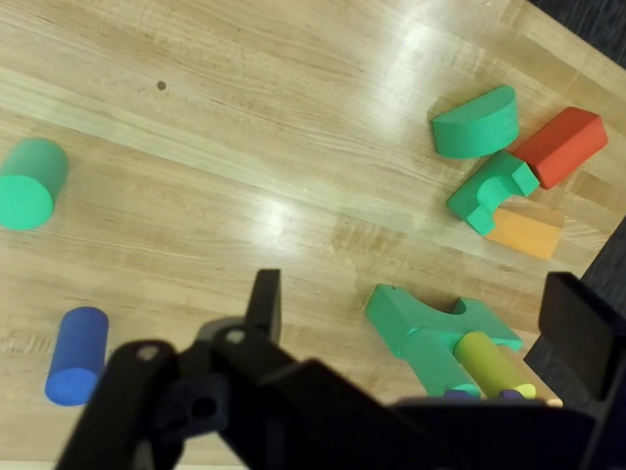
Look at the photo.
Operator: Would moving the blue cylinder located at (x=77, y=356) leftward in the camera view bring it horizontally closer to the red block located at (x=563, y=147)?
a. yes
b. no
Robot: b.
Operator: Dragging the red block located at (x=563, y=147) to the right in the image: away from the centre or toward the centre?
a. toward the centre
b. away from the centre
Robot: b.
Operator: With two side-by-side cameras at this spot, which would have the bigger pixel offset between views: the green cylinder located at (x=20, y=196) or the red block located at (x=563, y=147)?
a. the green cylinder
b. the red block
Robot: a.
